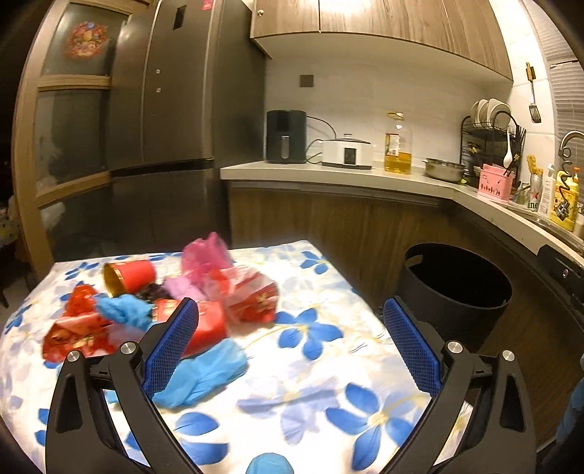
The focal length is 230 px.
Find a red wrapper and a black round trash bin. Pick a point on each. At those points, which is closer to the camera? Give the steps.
Red wrapper: at (246, 293), depth ≈ 26.2 cm
Black round trash bin: at (451, 288), depth ≈ 40.0 cm
Comparison: 26.2 < 40.0
Answer: red wrapper
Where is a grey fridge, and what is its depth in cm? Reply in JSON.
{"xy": [185, 116], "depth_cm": 72.0}
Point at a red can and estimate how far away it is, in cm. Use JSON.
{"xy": [124, 277], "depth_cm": 26.7}
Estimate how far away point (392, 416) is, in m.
0.16
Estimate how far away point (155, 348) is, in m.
0.07
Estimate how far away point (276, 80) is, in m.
1.19
